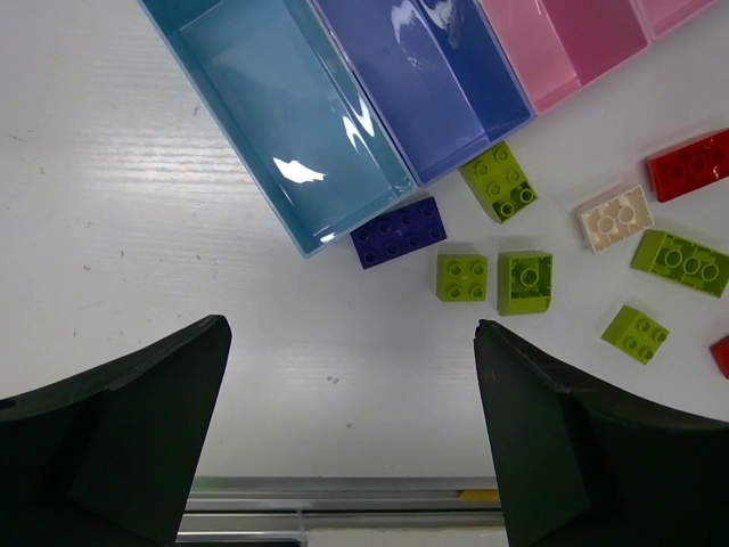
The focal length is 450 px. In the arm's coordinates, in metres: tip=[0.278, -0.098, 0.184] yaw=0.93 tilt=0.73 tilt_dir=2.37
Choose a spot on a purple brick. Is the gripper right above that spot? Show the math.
Purple brick: pixel (408, 228)
Going straight down, the gripper lands at: (330, 263)
Gap right in the image ~ 0.053 m
Gap up in the image ~ 0.026 m
Image right, in the arm's axes = (cos(yaw), sin(yaw)) = (cos(0.93), sin(0.93)) = (0.598, 0.802)
Image up, in the arm's axes = (-sin(yaw), cos(yaw)) = (-0.802, 0.598)
Move = gap right * image right + gap up * image up = 0.053 * (0.598, 0.802) + 0.026 * (-0.802, 0.598) = (0.011, 0.058) m
New position = tip + move = (0.278, -0.098) + (0.011, 0.058) = (0.289, -0.040) m
Length of the move = sqrt(0.011**2 + 0.058**2) = 0.059 m
Lined up (within 0.02 m)? 0.059 >= 0.02, so no
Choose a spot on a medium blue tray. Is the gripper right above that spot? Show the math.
Medium blue tray: pixel (264, 65)
Going straight down, the gripper lands at: (330, 263)
Gap right in the image ~ -0.042 m
Gap up in the image ~ 0.131 m
Image right, in the arm's axes = (cos(yaw), sin(yaw)) = (cos(0.93), sin(0.93)) = (0.598, 0.802)
Image up, in the arm's axes = (-sin(yaw), cos(yaw)) = (-0.802, 0.598)
Move = gap right * image right + gap up * image up = -0.042 * (0.598, 0.802) + 0.131 * (-0.802, 0.598) = (-0.130, 0.045) m
New position = tip + move = (0.278, -0.098) + (-0.130, 0.045) = (0.148, -0.053) m
Length of the move = sqrt((-0.130)**2 + 0.045**2) = 0.138 m
Lined up (within 0.02 m)? 0.138 >= 0.02, so no
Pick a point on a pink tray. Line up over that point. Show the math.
Pink tray: pixel (563, 45)
Going straight down, the gripper lands at: (330, 263)
Gap right in the image ~ 0.157 m
Gap up in the image ~ 0.149 m
Image right, in the arm's axes = (cos(yaw), sin(yaw)) = (cos(0.93), sin(0.93)) = (0.598, 0.802)
Image up, in the arm's axes = (-sin(yaw), cos(yaw)) = (-0.802, 0.598)
Move = gap right * image right + gap up * image up = 0.157 * (0.598, 0.802) + 0.149 * (-0.802, 0.598) = (-0.026, 0.215) m
New position = tip + move = (0.278, -0.098) + (-0.026, 0.215) = (0.252, 0.117) m
Length of the move = sqrt((-0.026)**2 + 0.215**2) = 0.217 m
Lined up already (within 0.02 m)? 0.217 >= 0.02, so no
